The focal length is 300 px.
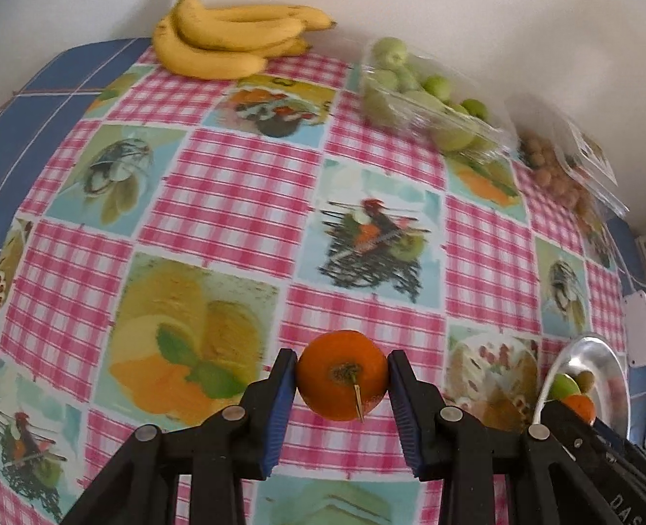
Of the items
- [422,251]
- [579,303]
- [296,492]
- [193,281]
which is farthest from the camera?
[579,303]

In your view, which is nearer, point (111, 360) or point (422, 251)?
point (111, 360)

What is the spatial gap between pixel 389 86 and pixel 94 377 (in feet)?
1.221

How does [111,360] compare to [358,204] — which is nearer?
[111,360]

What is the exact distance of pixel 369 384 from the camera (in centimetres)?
9.8

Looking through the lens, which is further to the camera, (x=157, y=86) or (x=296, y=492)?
(x=157, y=86)

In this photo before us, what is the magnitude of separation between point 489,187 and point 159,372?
0.349m

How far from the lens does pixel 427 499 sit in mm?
155

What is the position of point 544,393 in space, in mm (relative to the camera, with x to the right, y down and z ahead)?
(174, 102, 172)

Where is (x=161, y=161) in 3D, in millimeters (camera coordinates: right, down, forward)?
(-140, -88, 222)

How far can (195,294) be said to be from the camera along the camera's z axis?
18.7cm

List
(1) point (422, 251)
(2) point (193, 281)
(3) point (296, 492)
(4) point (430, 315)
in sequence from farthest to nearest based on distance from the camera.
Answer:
(1) point (422, 251) > (4) point (430, 315) > (2) point (193, 281) > (3) point (296, 492)

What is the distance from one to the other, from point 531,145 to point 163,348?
0.505m

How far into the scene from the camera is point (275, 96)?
282 mm

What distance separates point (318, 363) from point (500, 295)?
0.694 feet

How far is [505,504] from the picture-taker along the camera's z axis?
15.6cm

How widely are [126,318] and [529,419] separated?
336 millimetres

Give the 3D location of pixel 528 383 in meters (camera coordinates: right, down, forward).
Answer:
(0.185, 0.108, 0.207)

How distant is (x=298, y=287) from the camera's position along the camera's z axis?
0.204 m

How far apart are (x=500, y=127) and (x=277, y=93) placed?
251mm

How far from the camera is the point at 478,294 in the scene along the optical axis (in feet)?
0.759

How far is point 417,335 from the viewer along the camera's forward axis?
0.206 metres

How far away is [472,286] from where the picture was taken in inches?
9.18
